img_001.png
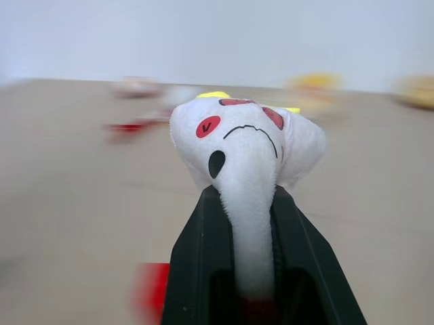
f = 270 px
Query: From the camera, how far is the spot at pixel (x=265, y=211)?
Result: approx. 0.068 meters
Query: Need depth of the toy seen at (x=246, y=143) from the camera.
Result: approx. 0.079 meters
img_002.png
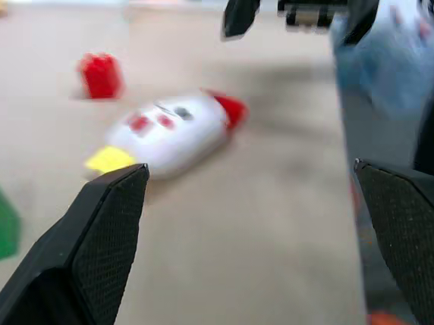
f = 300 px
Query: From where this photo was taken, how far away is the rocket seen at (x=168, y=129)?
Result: approx. 0.213 meters
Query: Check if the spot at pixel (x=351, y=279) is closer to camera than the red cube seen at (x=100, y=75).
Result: yes
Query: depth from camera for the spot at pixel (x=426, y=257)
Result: approx. 0.066 meters
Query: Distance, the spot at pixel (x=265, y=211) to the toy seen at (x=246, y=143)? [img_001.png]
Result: approx. 0.021 meters
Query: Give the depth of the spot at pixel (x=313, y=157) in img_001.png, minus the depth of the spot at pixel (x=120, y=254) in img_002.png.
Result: 0.033 meters
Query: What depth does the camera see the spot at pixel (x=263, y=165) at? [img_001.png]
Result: approx. 0.075 meters
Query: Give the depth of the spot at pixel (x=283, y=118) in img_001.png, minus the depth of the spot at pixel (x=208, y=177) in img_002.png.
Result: -0.120 meters
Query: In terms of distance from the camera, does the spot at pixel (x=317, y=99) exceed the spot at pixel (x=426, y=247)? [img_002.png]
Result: yes
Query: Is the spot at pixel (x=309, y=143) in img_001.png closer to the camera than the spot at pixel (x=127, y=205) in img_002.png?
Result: no
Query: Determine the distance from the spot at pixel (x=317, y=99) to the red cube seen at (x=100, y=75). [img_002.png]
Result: approx. 0.224 meters
